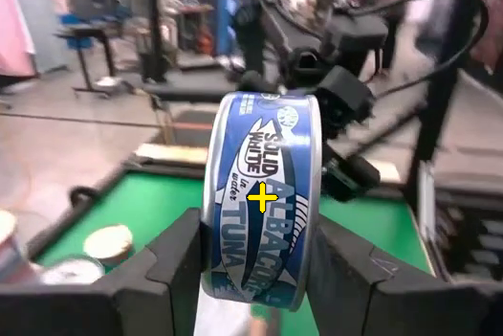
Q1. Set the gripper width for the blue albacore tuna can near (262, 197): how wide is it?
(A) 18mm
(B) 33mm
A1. (B) 33mm

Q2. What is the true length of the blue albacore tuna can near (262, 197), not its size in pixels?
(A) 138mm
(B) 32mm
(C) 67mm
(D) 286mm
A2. (C) 67mm

